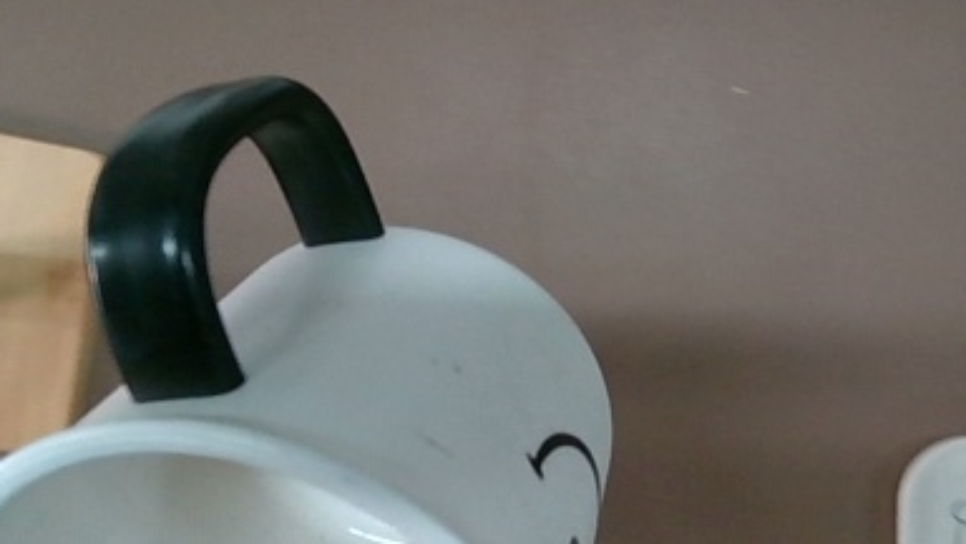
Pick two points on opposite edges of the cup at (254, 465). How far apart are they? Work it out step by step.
Actual size: about 7.9 cm
Opposite edges: (50, 436), (598, 515)
Size in the image = sqrt((598 - 50)^2 + (515 - 436)^2) = 554 px
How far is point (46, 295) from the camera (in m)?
0.495
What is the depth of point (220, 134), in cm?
12.4
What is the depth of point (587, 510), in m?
0.157
